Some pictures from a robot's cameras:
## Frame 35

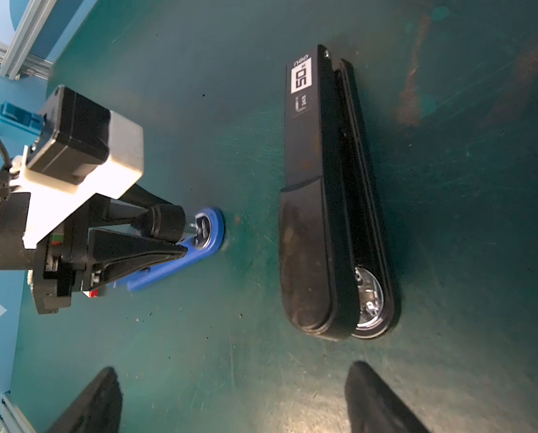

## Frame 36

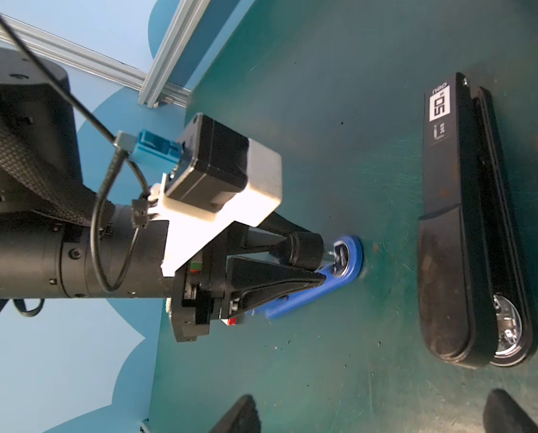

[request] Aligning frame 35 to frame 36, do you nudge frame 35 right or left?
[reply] right
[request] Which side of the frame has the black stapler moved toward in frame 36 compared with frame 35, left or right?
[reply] right
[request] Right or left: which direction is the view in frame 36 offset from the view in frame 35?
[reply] left
